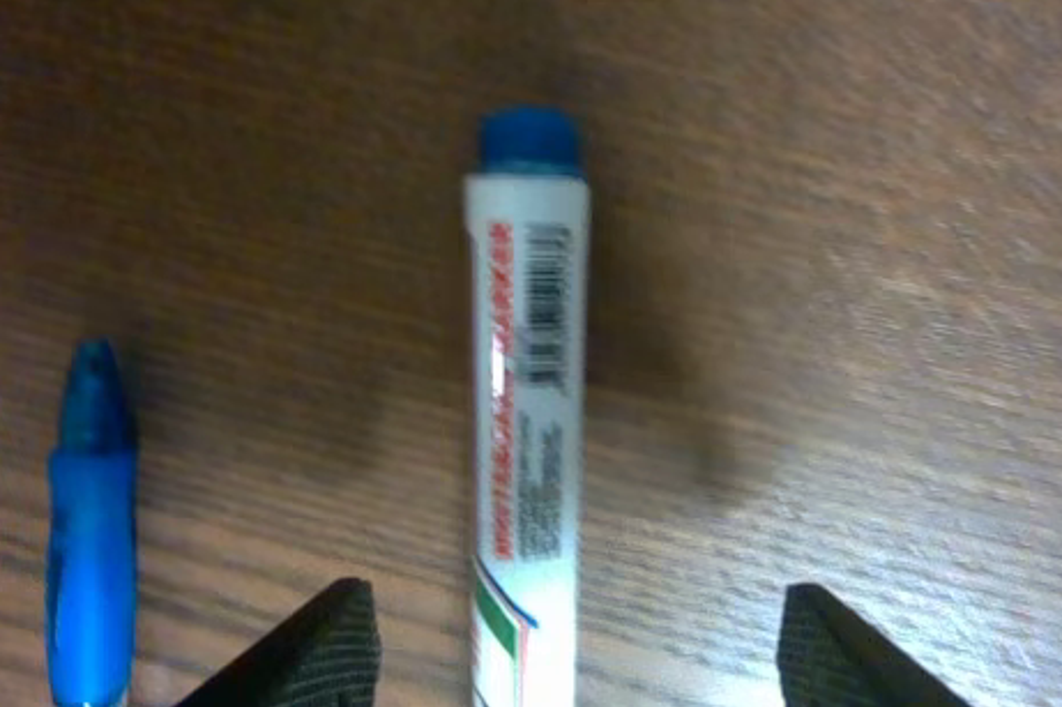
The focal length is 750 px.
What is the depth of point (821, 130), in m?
0.105
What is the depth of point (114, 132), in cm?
11.0
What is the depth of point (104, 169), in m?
0.111
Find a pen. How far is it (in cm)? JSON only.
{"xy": [88, 533], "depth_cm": 11.0}
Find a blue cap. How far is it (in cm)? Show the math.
Location: (531, 143)
Endpoints: (479, 137), (576, 142)
Size in the image = sqrt((576 - 479)^2 + (142 - 137)^2) = 97 px
Physical size ≈ 1.2 cm
Distance = focal length * physical size / size in the image = 750 * 1.2 / 97 = 9.3 cm
